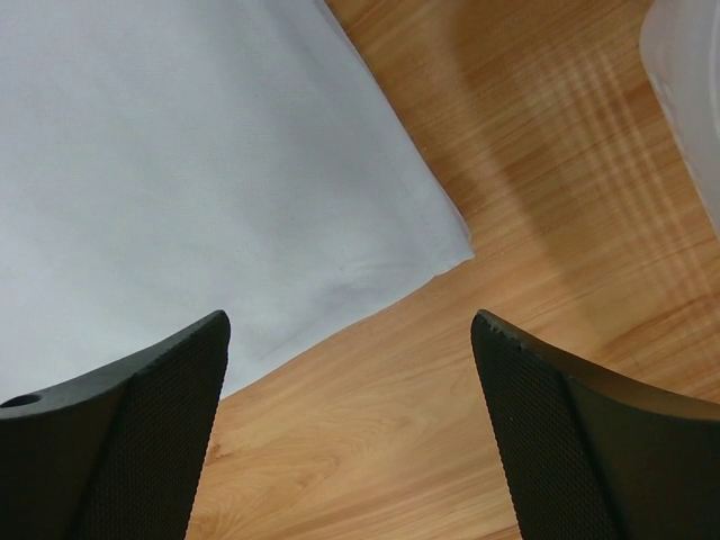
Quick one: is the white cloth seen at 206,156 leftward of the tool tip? yes
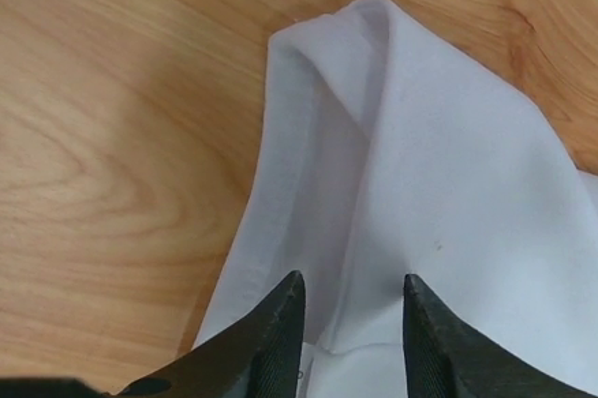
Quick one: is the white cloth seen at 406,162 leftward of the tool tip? no
